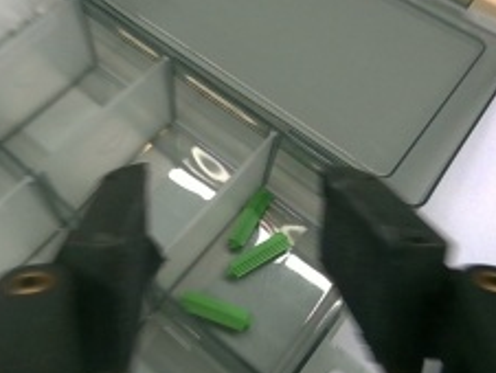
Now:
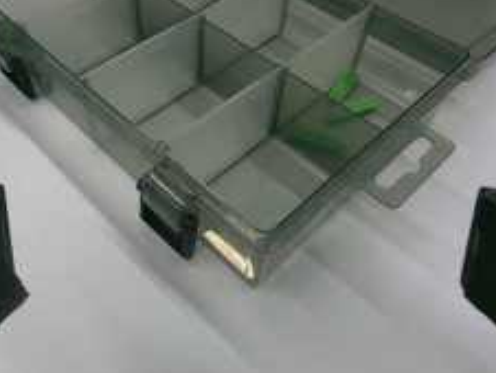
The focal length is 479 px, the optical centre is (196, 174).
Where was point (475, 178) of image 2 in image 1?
hidden
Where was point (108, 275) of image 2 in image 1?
out of view
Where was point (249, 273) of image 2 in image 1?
out of view
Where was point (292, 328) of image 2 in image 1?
out of view
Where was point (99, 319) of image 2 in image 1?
out of view
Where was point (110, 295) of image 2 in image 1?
out of view
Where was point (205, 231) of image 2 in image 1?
out of view
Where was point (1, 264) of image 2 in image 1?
on the gripper
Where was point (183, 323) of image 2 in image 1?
out of view
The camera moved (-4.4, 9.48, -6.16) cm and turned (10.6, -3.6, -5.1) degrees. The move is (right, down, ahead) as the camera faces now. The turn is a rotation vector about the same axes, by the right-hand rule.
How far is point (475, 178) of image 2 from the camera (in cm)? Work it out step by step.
In image 1: hidden, so can't triangulate
Depth ≈ 20.9 cm
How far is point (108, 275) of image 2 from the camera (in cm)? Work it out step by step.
In image 1: out of view, so can't triangulate
Depth ≈ 18.1 cm
